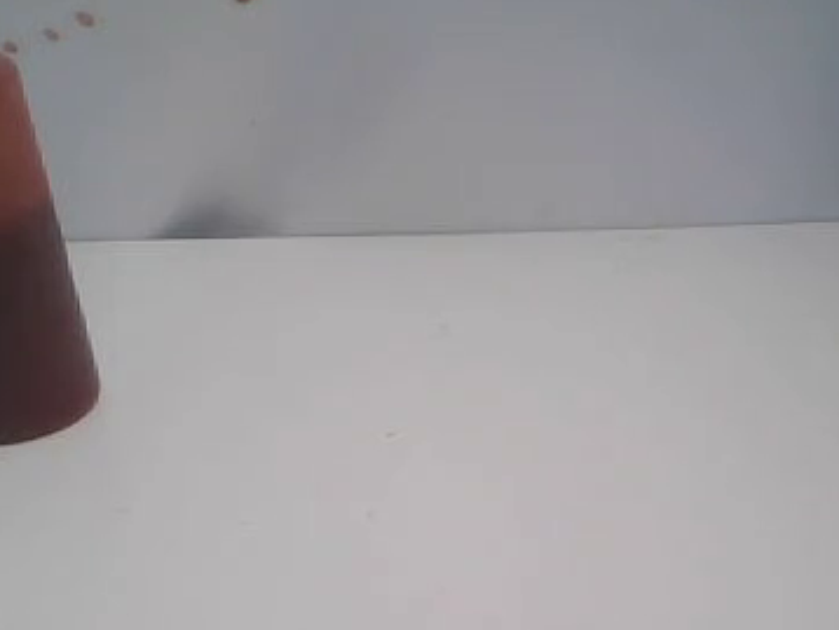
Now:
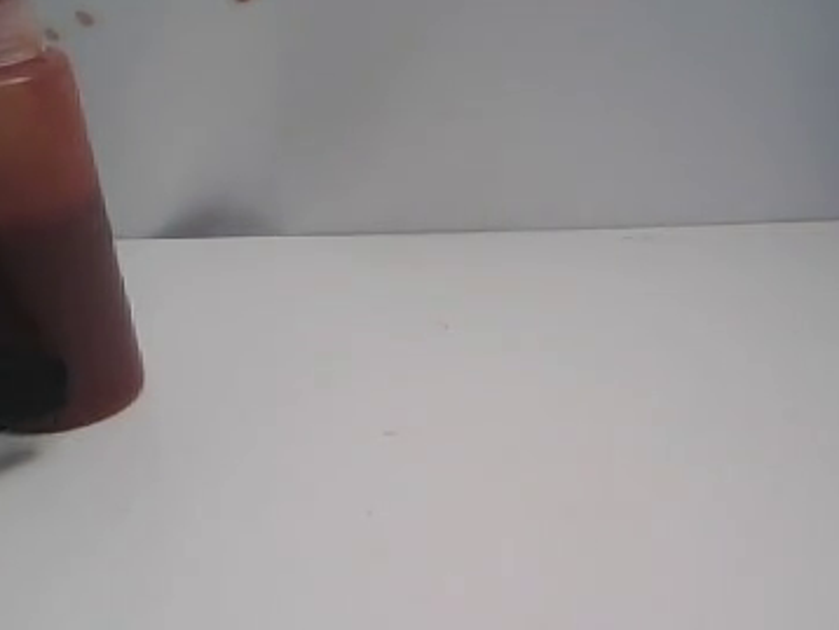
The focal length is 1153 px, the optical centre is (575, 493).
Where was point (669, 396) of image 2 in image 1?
[669, 398]
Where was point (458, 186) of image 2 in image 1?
[458, 187]
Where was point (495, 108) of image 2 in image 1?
[495, 110]
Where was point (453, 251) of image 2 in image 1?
[453, 253]
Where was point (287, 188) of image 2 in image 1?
[286, 189]
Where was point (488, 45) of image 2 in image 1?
[488, 46]
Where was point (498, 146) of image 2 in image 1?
[498, 147]
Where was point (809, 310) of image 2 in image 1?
[810, 311]
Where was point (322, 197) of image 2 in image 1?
[322, 199]
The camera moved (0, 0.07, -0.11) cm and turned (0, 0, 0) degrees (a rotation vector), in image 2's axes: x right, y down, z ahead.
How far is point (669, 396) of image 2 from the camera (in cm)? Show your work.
Same point in image 1: (669, 398)
Lens distortion: small
With the camera's turn undone = (669, 398) rotated by (0, 0, 0) degrees = (669, 398)
Shift in y = 398 - 396 = 2 px, too small to triangulate
Estimated depth ≈ 53.6 cm
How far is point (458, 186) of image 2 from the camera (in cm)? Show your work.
Same point in image 1: (458, 187)
Lens distortion: small
With the camera's turn undone = (458, 187) rotated by (0, 0, 0) degrees = (458, 187)
Shift in y = 187 - 186 = 1 px, too small to triangulate
Estimated depth ≈ 68.4 cm
